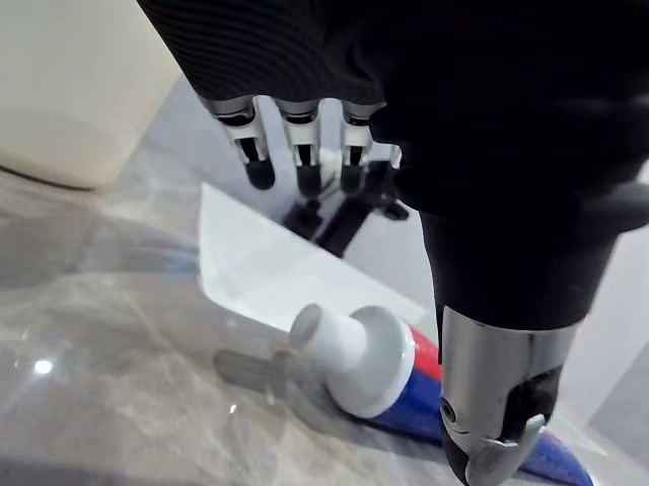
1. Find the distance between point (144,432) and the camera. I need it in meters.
It's roughly 0.070 m from the lens.
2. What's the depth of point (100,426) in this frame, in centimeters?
The camera is 7.5 cm from point (100,426).
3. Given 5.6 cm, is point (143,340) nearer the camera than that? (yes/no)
No.
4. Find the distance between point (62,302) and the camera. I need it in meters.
It's about 0.102 m away.
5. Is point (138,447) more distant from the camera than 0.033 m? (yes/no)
Yes.
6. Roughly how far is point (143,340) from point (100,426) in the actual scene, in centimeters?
They're about 2.2 cm apart.
